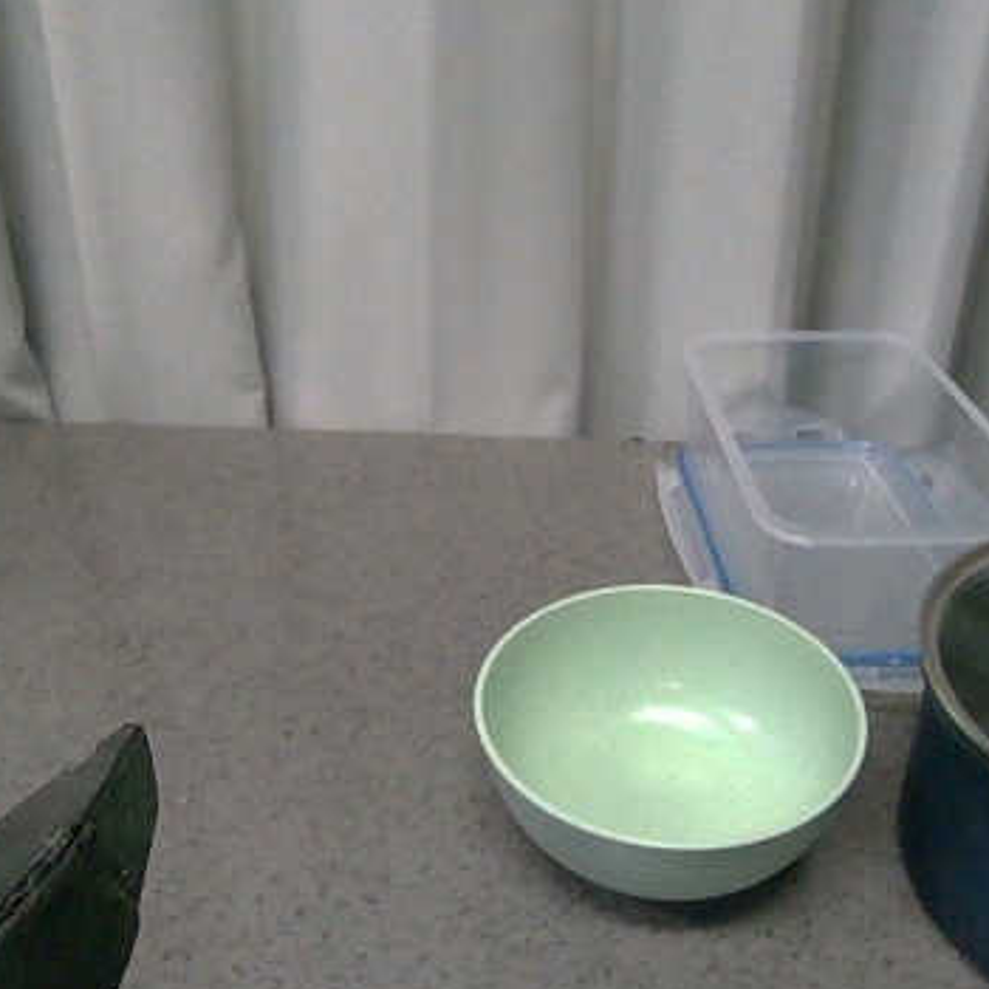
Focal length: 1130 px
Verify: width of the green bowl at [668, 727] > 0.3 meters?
No
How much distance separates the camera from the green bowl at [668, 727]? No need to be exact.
Around 45 centimeters
